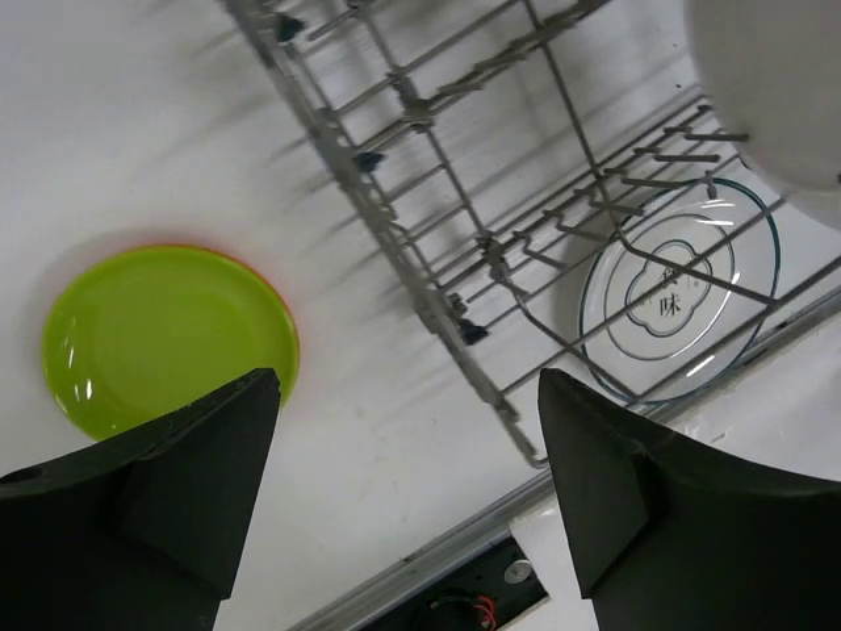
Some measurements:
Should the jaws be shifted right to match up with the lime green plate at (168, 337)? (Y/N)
N
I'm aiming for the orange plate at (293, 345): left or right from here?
Left
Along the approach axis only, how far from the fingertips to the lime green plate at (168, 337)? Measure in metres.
0.123 m
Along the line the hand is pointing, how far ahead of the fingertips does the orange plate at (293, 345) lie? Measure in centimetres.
12.8 cm
